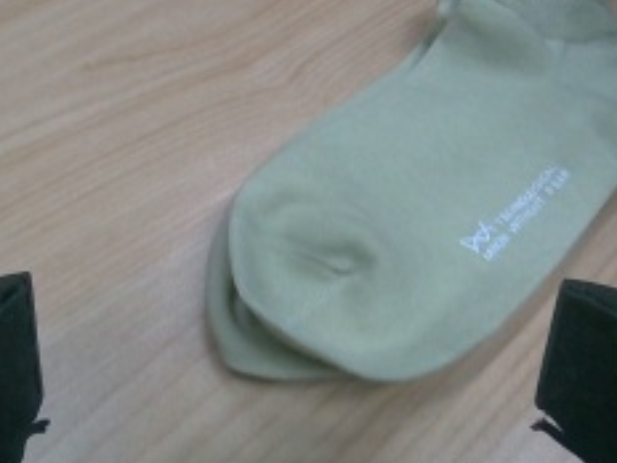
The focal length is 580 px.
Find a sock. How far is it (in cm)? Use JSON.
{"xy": [410, 216], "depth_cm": 17.6}
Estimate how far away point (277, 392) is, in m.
0.146
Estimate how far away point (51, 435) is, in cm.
13.7
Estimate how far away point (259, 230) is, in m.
0.161
